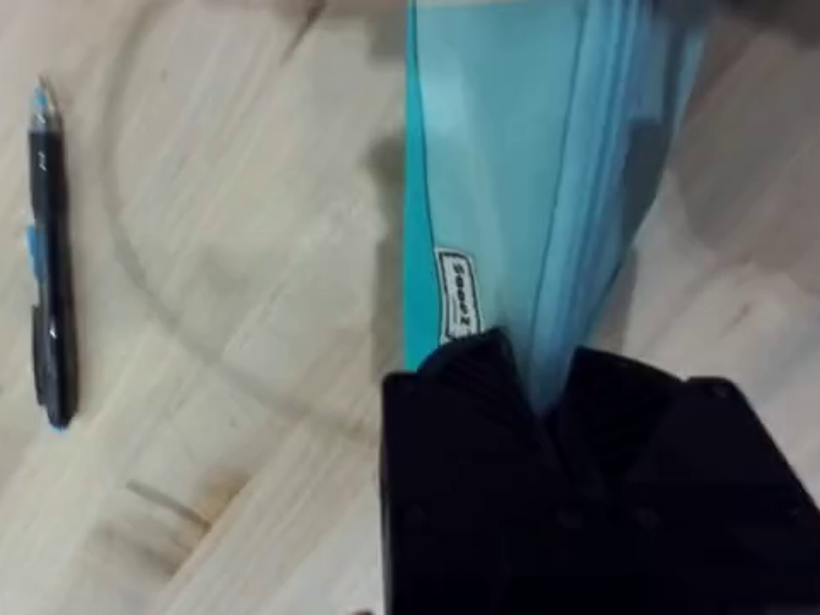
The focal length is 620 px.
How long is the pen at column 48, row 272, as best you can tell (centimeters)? 14.6 centimeters
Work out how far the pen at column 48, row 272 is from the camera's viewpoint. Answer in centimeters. 25.9 centimeters
